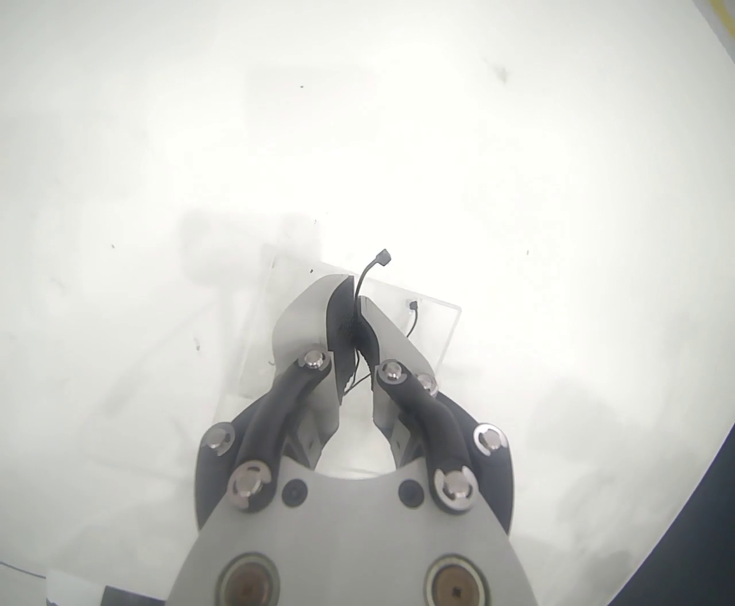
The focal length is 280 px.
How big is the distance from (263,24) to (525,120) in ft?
0.51

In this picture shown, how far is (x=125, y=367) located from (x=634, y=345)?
361mm

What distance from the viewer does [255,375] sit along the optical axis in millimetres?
159

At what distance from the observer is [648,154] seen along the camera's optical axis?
181mm

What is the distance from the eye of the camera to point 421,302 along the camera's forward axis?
0.558ft

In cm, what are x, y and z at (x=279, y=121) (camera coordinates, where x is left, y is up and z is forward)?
(3.9, 9.3, 13.7)

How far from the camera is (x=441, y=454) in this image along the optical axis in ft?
0.21

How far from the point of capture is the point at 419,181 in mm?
156

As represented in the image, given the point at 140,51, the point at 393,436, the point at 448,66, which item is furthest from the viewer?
the point at 448,66

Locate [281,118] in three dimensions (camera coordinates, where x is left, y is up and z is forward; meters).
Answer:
(0.038, 0.094, 0.137)

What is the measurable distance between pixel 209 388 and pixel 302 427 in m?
0.10

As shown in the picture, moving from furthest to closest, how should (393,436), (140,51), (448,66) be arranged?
(448,66) > (140,51) > (393,436)

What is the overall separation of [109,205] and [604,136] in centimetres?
30.1

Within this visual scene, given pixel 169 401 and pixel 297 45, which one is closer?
pixel 297 45

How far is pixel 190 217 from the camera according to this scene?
13.8cm

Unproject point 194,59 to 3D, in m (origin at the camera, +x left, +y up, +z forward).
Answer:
(0.078, 0.118, 0.124)

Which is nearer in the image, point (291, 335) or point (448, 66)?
point (291, 335)

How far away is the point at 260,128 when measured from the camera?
5.35 inches

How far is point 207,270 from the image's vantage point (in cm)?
14.4

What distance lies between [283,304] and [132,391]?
0.320ft

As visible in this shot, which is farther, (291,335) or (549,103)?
(549,103)

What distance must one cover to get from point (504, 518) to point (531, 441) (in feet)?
0.62

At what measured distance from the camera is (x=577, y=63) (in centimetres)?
16.0
